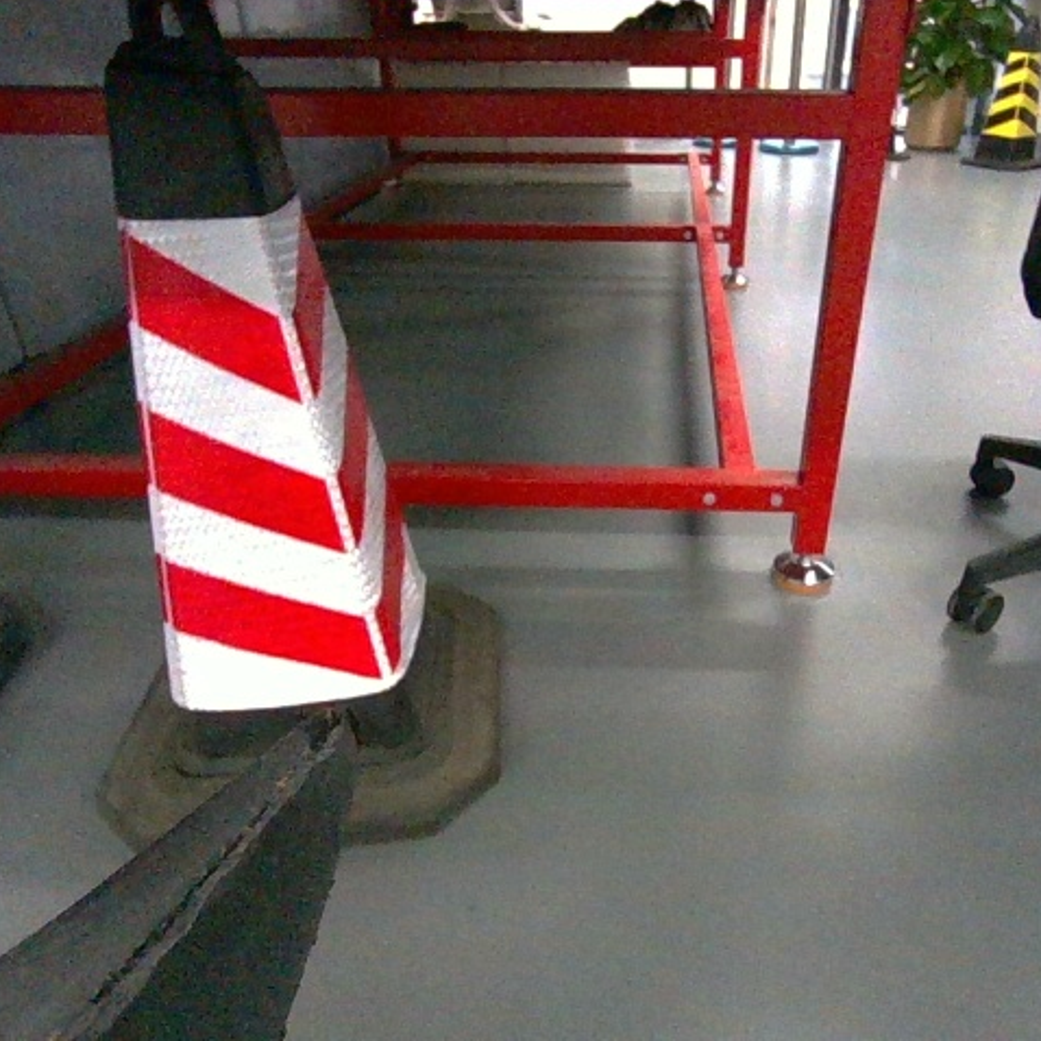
Q1. Any idea how wide the red strip located at <205, 321> is? Use meters. Answer in a sentence.
A1. The span of the red strip located at <205, 321> from edge to edge is 0.053 meters.

